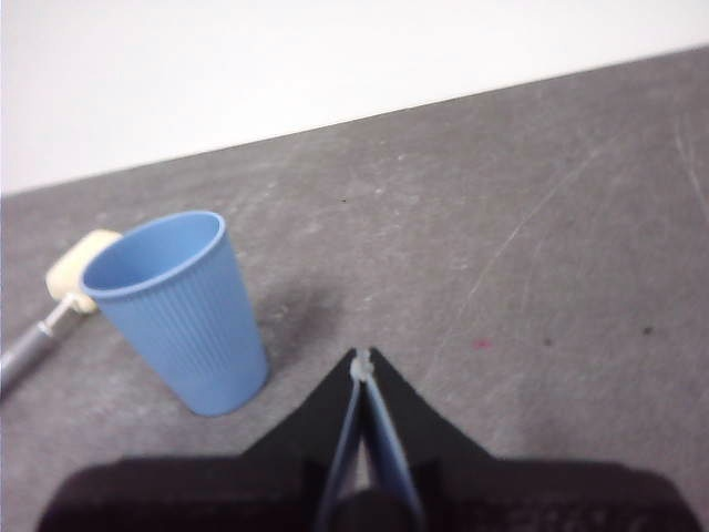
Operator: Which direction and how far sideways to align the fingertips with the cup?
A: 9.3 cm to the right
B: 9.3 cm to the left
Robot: B
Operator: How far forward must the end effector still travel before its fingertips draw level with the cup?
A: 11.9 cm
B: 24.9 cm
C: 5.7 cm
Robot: A
